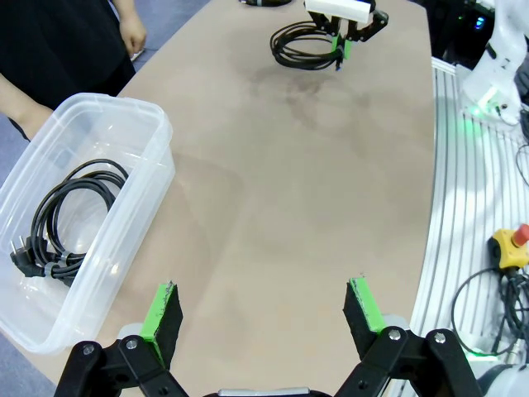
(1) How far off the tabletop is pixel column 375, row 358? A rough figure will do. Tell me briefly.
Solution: It's 11 in up.
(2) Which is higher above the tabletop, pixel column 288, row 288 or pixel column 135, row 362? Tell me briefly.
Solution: It's pixel column 135, row 362.
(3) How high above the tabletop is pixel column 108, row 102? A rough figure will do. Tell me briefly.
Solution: Its height is 4 in.
